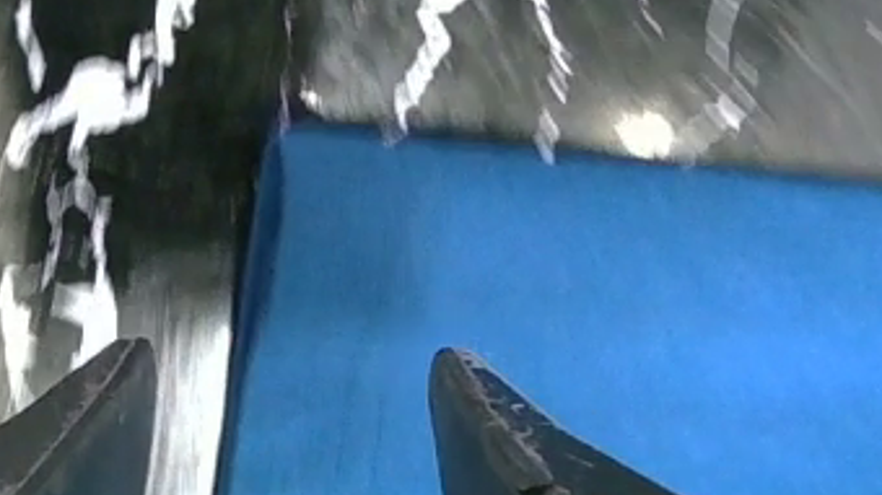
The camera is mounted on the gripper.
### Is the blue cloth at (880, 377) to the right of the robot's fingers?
yes

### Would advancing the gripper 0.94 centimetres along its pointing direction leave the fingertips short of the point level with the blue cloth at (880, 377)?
yes

